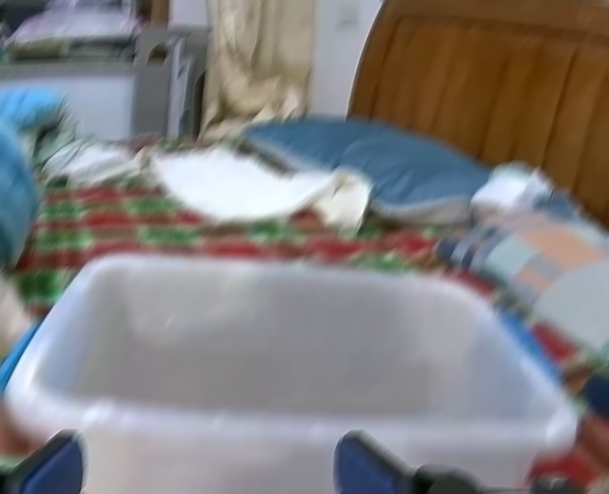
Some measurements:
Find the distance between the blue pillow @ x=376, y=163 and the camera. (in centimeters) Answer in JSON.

{"value_cm": 106.8}

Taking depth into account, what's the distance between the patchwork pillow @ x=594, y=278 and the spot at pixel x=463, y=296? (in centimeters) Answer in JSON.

{"value_cm": 43.7}

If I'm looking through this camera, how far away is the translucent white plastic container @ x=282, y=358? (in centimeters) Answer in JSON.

{"value_cm": 37.4}

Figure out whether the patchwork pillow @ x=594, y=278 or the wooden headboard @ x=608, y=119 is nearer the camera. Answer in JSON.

{"value": "patchwork pillow"}

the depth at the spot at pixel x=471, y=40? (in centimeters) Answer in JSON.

{"value_cm": 128.0}

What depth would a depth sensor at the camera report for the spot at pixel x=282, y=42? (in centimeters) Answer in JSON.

{"value_cm": 204.1}

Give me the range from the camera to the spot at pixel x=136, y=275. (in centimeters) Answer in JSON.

{"value_cm": 34.6}

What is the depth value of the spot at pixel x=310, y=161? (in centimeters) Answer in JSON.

{"value_cm": 115.7}

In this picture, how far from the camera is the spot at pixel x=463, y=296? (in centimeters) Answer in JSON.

{"value_cm": 36.3}

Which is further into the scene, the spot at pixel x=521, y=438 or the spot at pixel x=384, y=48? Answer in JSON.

{"value": "spot at pixel x=384, y=48"}

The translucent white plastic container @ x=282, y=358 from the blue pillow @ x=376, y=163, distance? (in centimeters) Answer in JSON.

{"value_cm": 75.4}

